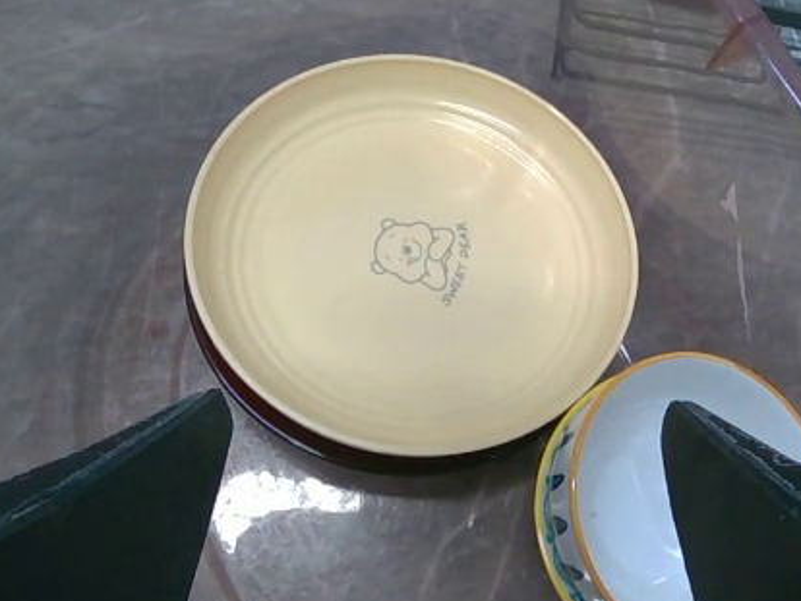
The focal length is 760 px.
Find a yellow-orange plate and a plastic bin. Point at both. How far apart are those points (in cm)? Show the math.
Yellow-orange plate: at (409, 244), depth ≈ 35.8 cm
Plastic bin: at (12, 302), depth ≈ 35.5 cm
Offset in the image plane ≈ 19.0 cm
Depth offset = 35.8 - 35.5 = 0.3 cm
Total distance = sqrt(offset in the image plane^2 + depth offset^2) = sqrt(19.0^2 + 0.3^2) = 19.0 cm
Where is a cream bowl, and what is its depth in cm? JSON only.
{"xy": [627, 495], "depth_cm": 28.3}
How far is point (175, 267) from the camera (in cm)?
37.4
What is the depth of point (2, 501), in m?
0.09
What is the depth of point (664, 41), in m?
0.33
